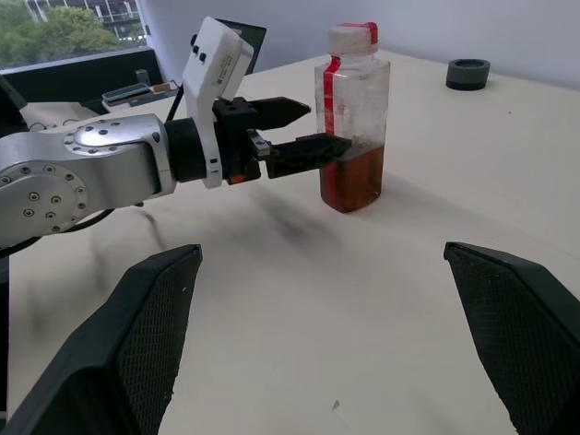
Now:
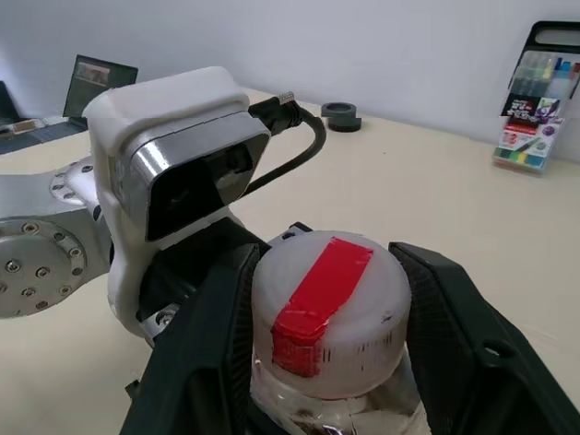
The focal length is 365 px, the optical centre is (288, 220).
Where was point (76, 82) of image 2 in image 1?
hidden
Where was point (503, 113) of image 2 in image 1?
out of view
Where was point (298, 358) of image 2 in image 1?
moved
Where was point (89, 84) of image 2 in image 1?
hidden
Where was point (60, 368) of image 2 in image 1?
hidden
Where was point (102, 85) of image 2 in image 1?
hidden
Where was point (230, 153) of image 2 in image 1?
moved
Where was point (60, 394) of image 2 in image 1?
hidden
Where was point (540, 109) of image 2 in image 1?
out of view
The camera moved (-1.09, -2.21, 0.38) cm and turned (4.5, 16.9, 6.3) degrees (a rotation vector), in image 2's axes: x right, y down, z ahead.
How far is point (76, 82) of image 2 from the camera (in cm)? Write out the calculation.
Match in image 1: hidden, so can't triangulate
Depth ≈ 113.2 cm
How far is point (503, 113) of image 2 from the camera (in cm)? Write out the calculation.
Match in image 1: out of view, so can't triangulate
Depth ≈ 51.6 cm
